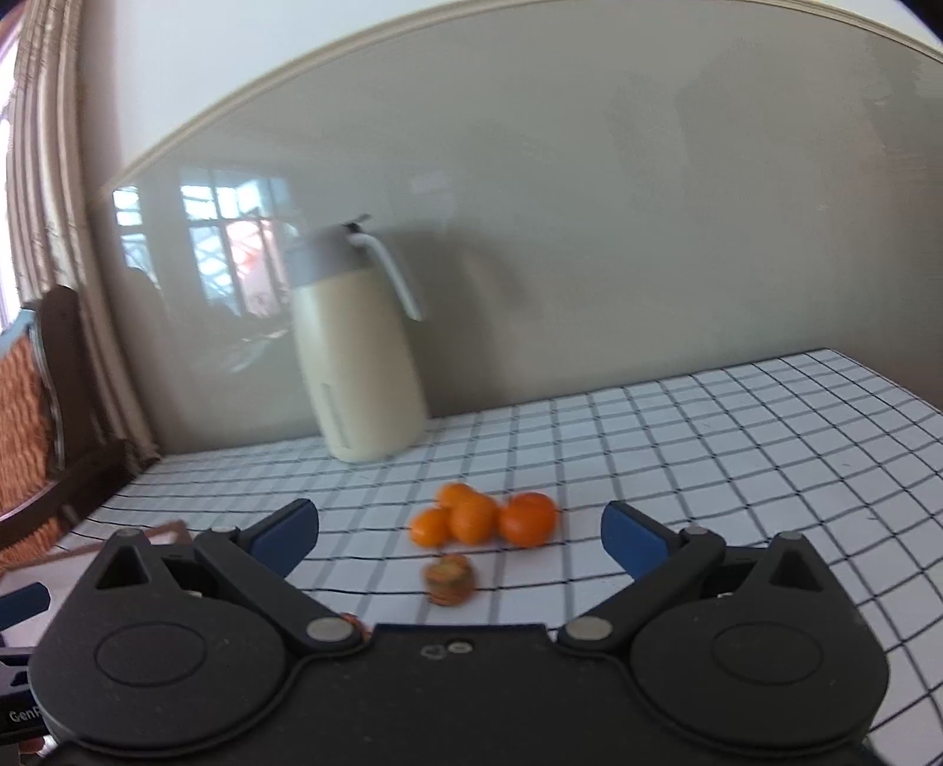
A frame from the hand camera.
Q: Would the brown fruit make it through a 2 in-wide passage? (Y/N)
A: Y.
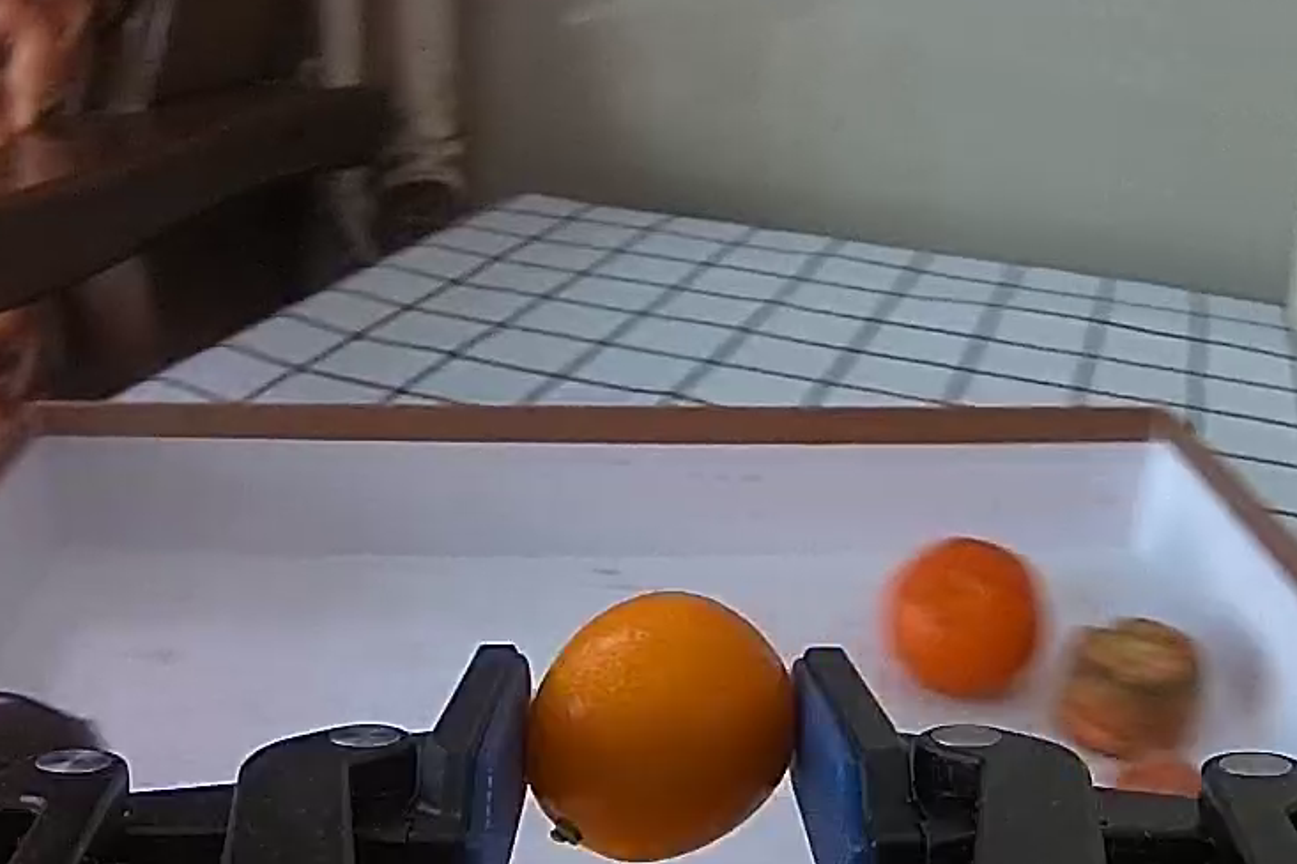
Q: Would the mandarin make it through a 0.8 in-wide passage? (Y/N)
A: N.
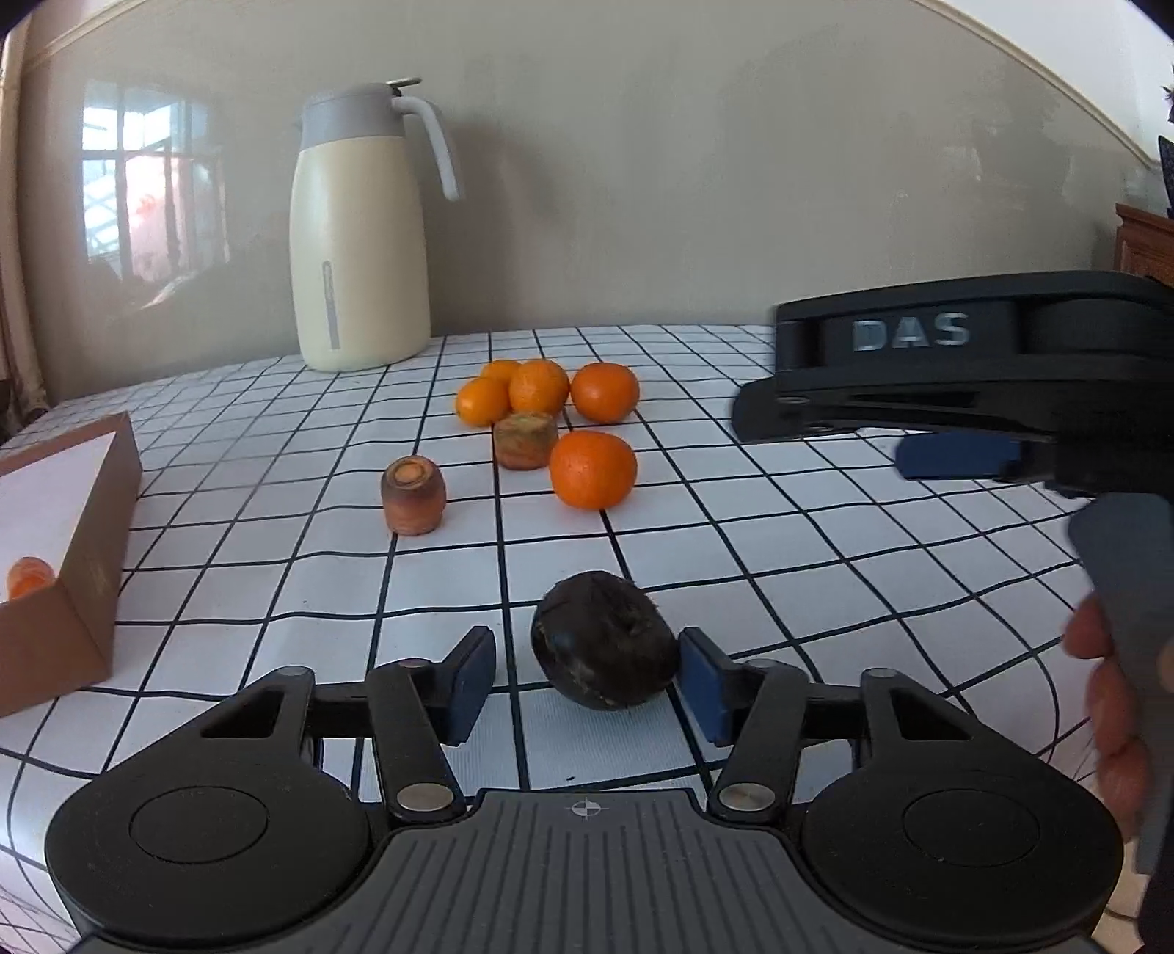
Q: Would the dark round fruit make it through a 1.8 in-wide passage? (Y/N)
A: Y.
